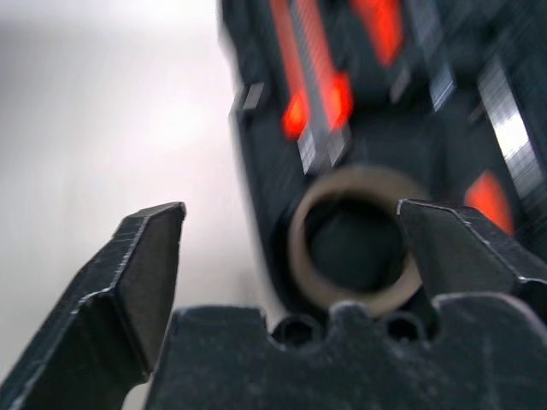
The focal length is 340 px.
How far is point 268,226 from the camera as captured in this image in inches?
5.61

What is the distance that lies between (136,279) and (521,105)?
176 millimetres

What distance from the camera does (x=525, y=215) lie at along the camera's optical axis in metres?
0.14

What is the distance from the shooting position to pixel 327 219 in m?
0.14

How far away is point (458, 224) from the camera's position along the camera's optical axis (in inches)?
2.87

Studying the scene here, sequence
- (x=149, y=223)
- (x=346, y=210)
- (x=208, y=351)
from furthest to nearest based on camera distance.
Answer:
(x=346, y=210)
(x=149, y=223)
(x=208, y=351)

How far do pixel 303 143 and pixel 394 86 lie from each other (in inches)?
1.99

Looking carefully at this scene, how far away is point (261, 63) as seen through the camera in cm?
17.1

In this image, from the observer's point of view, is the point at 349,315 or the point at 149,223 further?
the point at 149,223

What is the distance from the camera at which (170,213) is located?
0.09 meters

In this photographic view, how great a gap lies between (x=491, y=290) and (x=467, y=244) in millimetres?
11

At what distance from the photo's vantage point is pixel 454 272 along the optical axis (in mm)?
75

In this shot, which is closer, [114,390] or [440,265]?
[114,390]

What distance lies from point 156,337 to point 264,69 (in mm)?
140

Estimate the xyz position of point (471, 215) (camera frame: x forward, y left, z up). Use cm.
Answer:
(7.5, -4.5, -0.2)

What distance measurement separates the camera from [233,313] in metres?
0.06

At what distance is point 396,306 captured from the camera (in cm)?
10.9

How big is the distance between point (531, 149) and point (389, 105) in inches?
2.52

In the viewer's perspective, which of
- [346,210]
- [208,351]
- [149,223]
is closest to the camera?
[208,351]

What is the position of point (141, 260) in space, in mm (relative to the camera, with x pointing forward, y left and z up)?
(67, 26, -11)

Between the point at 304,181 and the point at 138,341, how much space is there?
99mm

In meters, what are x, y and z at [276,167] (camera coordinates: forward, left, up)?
(0.152, -0.002, 0.017)
